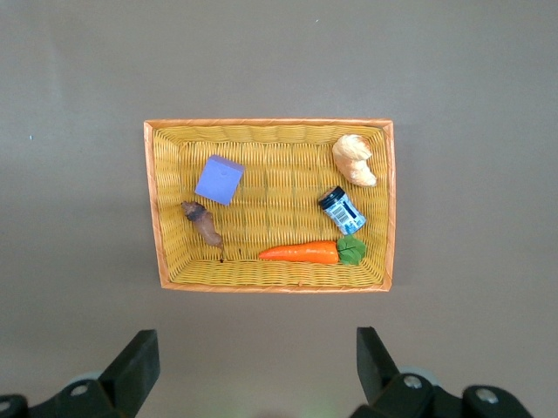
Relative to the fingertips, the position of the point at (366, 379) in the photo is lower.
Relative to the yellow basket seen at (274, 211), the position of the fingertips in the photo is lower.
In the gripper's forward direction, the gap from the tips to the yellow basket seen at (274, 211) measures 44.9 centimetres.
